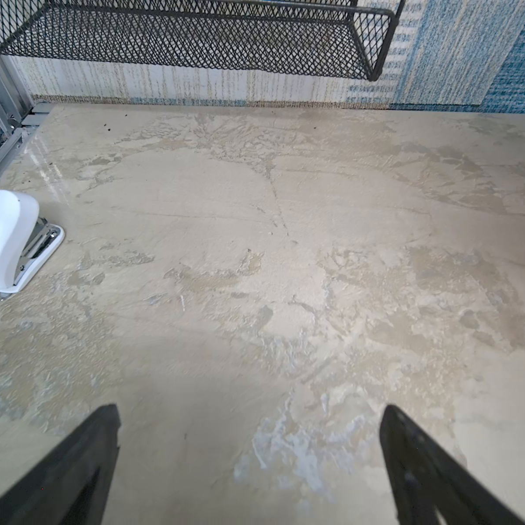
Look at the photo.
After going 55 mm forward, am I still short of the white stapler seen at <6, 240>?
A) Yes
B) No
A) Yes

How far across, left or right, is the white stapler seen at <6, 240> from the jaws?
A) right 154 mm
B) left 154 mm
B) left 154 mm

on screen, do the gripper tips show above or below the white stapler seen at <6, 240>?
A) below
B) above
A) below

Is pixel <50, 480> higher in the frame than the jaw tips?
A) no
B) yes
A) no

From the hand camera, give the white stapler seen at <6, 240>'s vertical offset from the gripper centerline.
up 12 mm

